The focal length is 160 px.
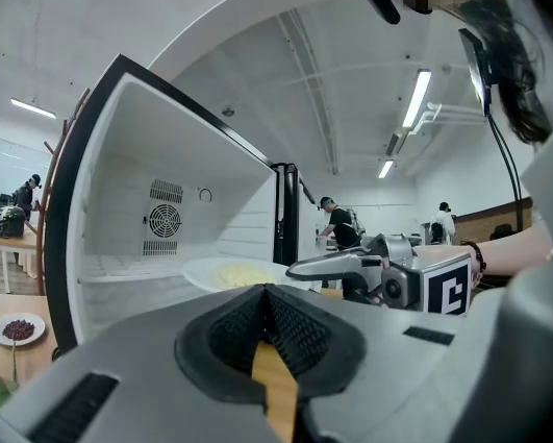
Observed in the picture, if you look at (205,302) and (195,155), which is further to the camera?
(195,155)

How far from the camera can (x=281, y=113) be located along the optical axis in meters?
2.672

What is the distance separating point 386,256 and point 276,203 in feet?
0.983

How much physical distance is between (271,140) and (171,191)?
3.736 m

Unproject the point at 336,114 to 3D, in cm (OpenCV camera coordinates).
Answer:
(121.0, -203.8, 257.5)

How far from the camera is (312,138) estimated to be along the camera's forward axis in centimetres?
344.7

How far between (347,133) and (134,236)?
4.078 metres

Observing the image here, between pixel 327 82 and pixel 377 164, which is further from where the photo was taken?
pixel 377 164

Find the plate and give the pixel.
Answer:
(202, 273)

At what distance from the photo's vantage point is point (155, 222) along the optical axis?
30.7 cm

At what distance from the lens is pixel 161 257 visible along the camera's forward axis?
32.2 centimetres

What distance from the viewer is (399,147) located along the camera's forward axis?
2.698 meters

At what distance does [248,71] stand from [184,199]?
2582 mm

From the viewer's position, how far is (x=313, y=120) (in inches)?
111.72

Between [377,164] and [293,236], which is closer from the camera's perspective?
[293,236]

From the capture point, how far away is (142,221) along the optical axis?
27.7 cm

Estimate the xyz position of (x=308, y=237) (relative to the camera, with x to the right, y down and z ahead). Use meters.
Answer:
(0.111, 0.054, 0.539)

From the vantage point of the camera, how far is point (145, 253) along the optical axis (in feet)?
0.932
